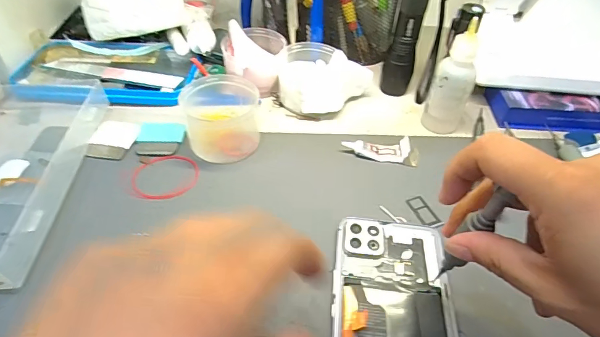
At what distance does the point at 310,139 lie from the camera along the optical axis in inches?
14.26

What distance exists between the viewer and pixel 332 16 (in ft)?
1.461

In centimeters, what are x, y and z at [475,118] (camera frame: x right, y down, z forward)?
(17.6, -5.0, 39.6)

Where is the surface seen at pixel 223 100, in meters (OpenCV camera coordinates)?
(-0.075, -0.066, 0.384)

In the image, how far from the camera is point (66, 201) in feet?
0.982

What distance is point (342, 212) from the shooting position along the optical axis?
303 mm

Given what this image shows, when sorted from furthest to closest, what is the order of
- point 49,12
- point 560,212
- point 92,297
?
point 49,12
point 560,212
point 92,297

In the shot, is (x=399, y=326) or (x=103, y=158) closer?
(x=399, y=326)

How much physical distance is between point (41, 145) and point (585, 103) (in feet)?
1.682

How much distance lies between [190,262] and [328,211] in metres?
0.183

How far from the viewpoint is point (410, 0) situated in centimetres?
36.1

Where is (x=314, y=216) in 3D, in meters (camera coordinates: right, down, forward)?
(0.011, 0.037, 0.300)

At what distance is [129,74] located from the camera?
42.2 cm

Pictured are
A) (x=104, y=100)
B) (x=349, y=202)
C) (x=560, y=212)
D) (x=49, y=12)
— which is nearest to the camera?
(x=560, y=212)

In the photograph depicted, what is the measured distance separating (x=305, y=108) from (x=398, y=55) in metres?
0.113

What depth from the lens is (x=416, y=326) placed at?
23.8 cm

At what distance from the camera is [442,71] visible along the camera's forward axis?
1.154ft

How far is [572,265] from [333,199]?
0.599ft

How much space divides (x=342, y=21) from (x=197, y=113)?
204mm

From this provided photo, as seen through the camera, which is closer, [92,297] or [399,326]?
[92,297]

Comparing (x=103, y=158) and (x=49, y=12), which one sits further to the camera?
(x=49, y=12)

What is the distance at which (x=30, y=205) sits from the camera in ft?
0.866

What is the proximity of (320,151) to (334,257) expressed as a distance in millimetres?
109
